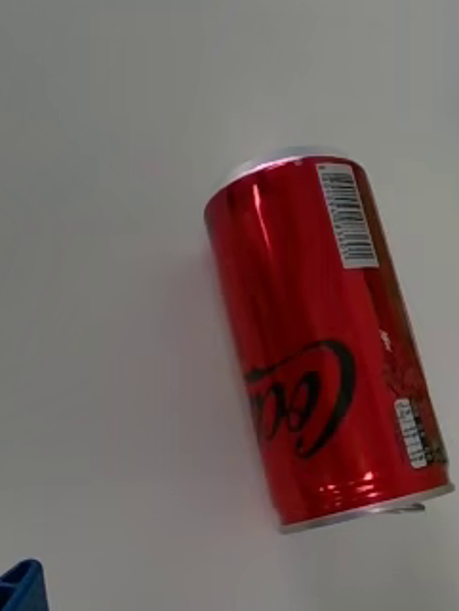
(1) What's the distance from my viewpoint to the spot at pixel <166, 602>, in cm? Just the number.
Solution: 21.3
(2) I need the actual distance from the red can at <332, 339> to the spot at pixel <166, 602>, not the on-screen one. (Unit: cm) Just the number.
Solution: 9.0
(3) From the camera's point of view, which is nearer: the red can at <332, 339> or the spot at pixel <240, 67>?
Solution: red can at <332, 339>
(4) How much farther than the spot at pixel <433, 461> is the spot at pixel <96, 387> from the camera, in cm? Just the number.
Solution: 3.5
(5) Estimate how far the spot at pixel <160, 402> lies from the spot at pixel <433, 461> in the physical scene. (Unit: cm) Just the number.
Solution: 8.6
(6) How long would a straight line from the spot at pixel <96, 387> to the spot at pixel <303, 490> be, in cm? Just the number.
Solution: 7.3
(7) how far is the spot at pixel <107, 459> from the spot at pixel <240, 67> in real life
(Unit: cm) Just the number.
Solution: 15.4
(8) Estimate depth: the spot at pixel <303, 490>. (Unit: cm) Just the number.
Solution: 19.4
